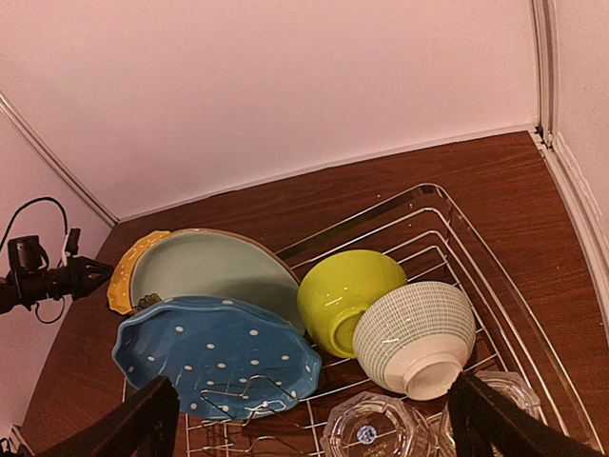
Should the gripper translate right or left in the image frame to decrease separation from the dish rack located at (420, 228)?
Right

Along the horizontal axis, is the gripper to the left of the yellow-green bowl located at (347, 281)?
Yes

In terms of the image's left and right, which way does the blue plate located at (210, 343) go to reach the yellow-green bowl located at (347, 281)?
Right

